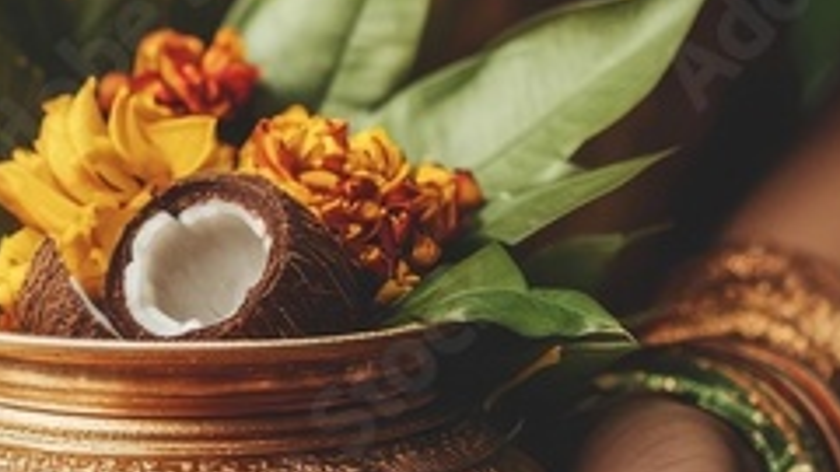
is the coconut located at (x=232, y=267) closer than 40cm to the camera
no
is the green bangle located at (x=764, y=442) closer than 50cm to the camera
no
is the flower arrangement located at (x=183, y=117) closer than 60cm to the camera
no
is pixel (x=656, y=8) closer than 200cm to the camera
yes
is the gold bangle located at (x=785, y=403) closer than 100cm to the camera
yes
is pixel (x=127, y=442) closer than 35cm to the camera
no
